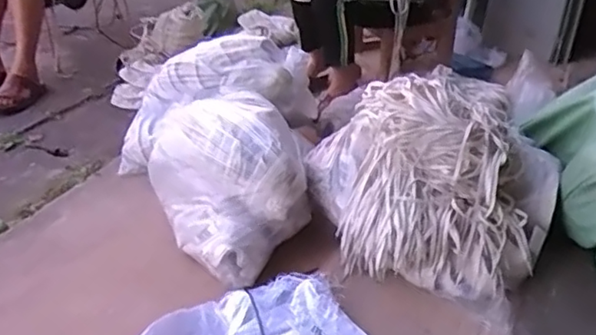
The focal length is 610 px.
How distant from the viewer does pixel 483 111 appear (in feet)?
4.496

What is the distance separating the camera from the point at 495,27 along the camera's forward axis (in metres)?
2.526

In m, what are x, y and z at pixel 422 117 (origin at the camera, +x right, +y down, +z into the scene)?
(0.266, -0.105, 1.300)

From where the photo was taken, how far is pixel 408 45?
7.252 feet

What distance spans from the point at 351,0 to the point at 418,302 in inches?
41.23

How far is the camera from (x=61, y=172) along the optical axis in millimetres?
1894

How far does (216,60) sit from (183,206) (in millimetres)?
466

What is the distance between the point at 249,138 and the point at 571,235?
2.413 feet

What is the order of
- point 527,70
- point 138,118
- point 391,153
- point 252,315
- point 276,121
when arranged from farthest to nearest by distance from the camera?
point 527,70
point 138,118
point 276,121
point 391,153
point 252,315

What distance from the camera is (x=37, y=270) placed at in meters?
1.342

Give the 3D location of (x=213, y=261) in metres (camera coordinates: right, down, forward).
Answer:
(-0.182, 0.202, 1.310)

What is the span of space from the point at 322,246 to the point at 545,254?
50.0 cm

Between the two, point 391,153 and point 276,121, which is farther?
point 276,121

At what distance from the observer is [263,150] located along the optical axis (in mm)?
1339

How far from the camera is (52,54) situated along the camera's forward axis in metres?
2.540

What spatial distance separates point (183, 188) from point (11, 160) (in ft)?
2.497

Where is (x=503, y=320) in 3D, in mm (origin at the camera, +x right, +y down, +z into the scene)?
(404, 301, 1200)

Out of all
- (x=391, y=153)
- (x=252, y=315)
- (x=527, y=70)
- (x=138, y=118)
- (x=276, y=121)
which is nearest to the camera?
(x=252, y=315)

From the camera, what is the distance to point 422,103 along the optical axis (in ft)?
4.442

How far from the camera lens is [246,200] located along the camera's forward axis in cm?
131.4

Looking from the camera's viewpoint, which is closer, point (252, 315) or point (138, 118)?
point (252, 315)

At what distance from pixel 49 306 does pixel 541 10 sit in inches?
82.76

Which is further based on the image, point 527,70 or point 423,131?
point 527,70
